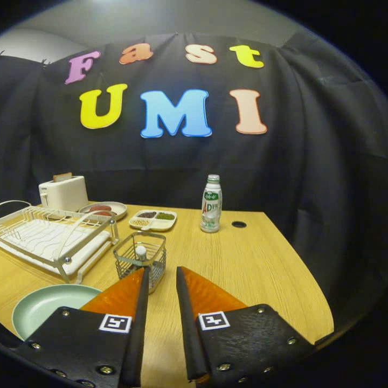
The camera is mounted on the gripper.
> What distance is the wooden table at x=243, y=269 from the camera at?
34.2 centimetres.
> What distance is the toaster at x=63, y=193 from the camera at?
54.0 centimetres.
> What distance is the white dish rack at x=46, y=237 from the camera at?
35.9 centimetres.
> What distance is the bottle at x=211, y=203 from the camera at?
51.4 centimetres.
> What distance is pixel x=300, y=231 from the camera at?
73.3 centimetres.
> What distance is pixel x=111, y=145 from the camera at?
78.8 centimetres.
